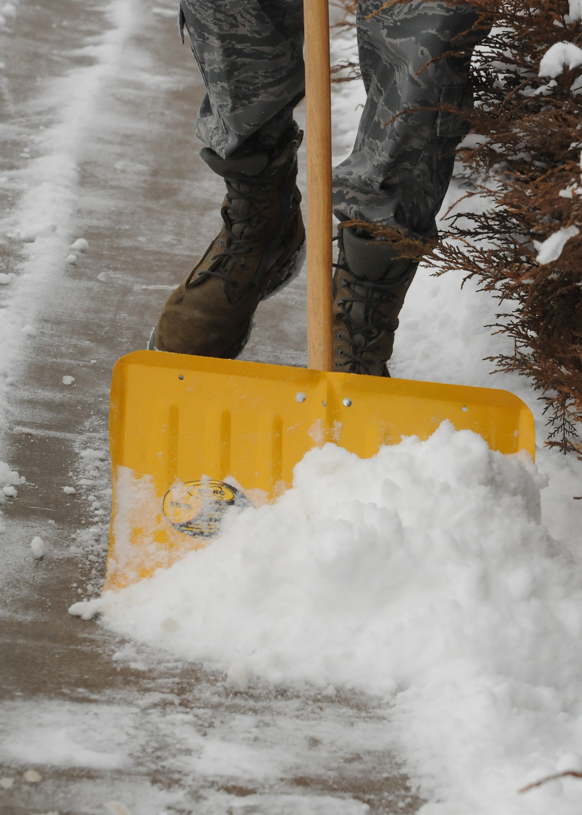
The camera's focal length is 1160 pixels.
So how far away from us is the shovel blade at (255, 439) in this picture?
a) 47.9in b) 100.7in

a

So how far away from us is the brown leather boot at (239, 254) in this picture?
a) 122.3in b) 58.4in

b

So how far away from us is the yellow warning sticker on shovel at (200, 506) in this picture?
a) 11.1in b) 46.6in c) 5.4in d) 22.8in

b

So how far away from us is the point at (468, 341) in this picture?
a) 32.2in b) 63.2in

b

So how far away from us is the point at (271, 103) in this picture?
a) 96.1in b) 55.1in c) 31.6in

b

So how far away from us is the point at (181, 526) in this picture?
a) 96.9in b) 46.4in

b

